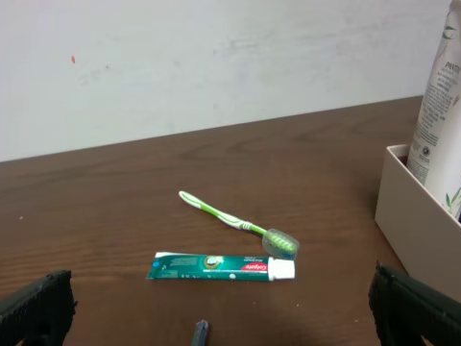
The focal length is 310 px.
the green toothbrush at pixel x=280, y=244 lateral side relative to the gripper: Right.
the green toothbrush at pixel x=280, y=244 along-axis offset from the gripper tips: 174 millimeters.
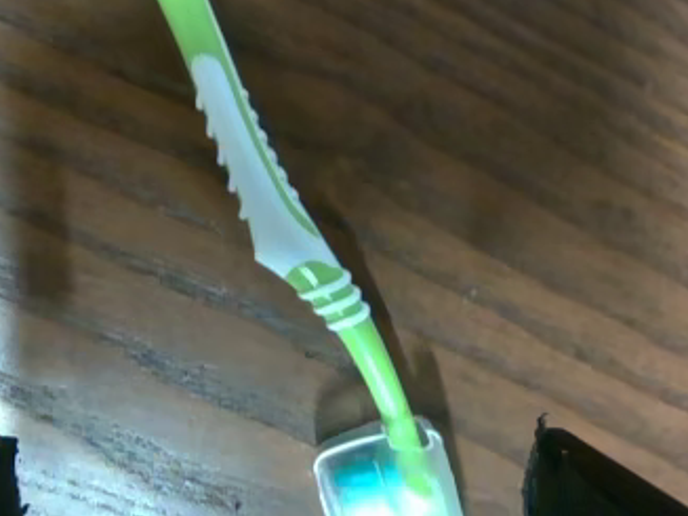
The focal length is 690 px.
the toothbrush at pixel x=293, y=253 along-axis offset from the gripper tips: 35 millimeters.
